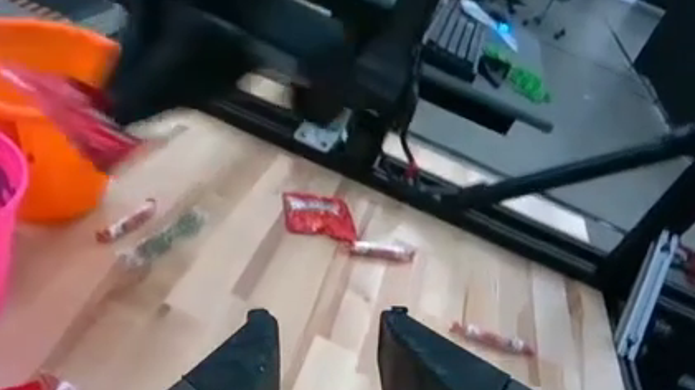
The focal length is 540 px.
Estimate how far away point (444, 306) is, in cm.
57.0
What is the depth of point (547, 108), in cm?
96.0
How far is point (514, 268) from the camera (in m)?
0.662
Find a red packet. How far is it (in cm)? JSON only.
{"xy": [316, 212], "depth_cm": 62.1}
